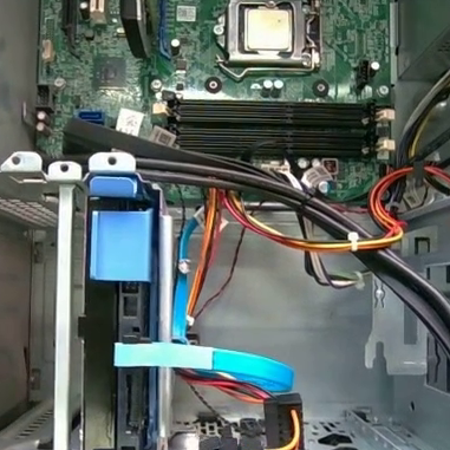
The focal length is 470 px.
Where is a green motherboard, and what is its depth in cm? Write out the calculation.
Position in the image: (90, 72)
Edge pixels: (39, 69), (390, 69)
Size in pixels = 390 - 39 = 351 px
Real size ≈ 24.4 cm
Depth = focal length × real size / size in pixels = 470 × 24.4 / 351 = 32.7 cm
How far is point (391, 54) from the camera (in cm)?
33.1
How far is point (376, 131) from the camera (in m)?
0.305
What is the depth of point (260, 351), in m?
0.330
